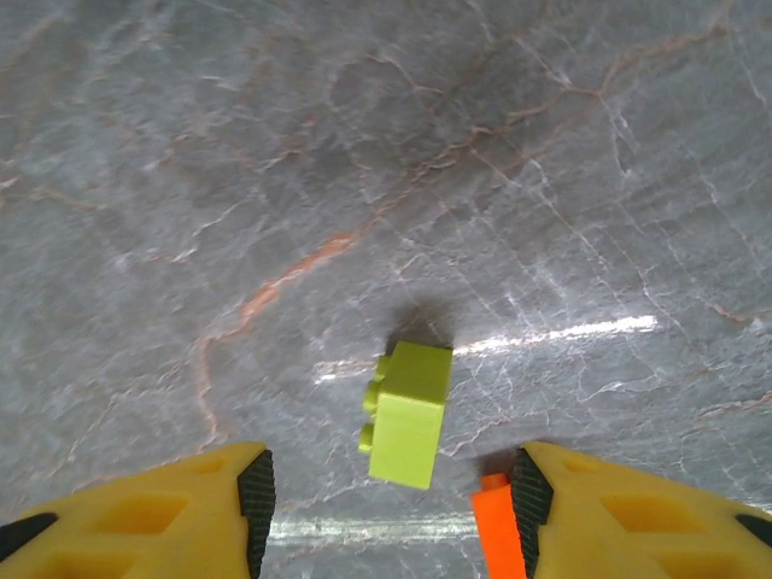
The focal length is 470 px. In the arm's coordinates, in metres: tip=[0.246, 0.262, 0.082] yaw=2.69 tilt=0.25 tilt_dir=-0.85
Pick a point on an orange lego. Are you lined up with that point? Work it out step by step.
Orange lego: at (491, 503)
Where the gripper would land: (439, 321)
Gap right in the picture ~ 0.022 m
Gap up in the picture ~ -0.058 m
Picture right, in the arm's axes = (cos(yaw), sin(yaw)) = (cos(2.69), sin(2.69)) = (-0.900, 0.436)
Picture up, in the arm's axes = (-sin(yaw), cos(yaw)) = (-0.436, -0.900)
Move = gap right * picture right + gap up * picture up = 0.022 * (-0.900, 0.436) + (-0.058) * (-0.436, -0.900) = (0.005, 0.062) m
Target = tip + move = (0.246, 0.262) + (0.005, 0.062) = (0.251, 0.324) m
Distance to move = sqrt(0.005**2 + 0.062**2) = 0.062 m
Lined up (within 0.02 m)? 0.062 >= 0.02, so no
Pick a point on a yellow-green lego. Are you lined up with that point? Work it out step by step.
Yellow-green lego: at (405, 395)
Where the gripper would land: (439, 321)
Gap right in the picture ~ -0.005 m
Gap up in the picture ~ -0.009 m
Picture right, in the arm's axes = (cos(yaw), sin(yaw)) = (cos(2.69), sin(2.69)) = (-0.900, 0.436)
Picture up, in the arm's axes = (-sin(yaw), cos(yaw)) = (-0.436, -0.900)
Move = gap right * picture right + gap up * picture up = -0.005 * (-0.900, 0.436) + (-0.009) * (-0.436, -0.900) = (0.008, 0.006) m
Target = tip + move = (0.246, 0.262) + (0.008, 0.006) = (0.254, 0.268) m
Distance to move = sqrt(0.008**2 + 0.006**2) = 0.010 m
Lined up (within 0.02 m)? 0.010 < 0.02, so yes
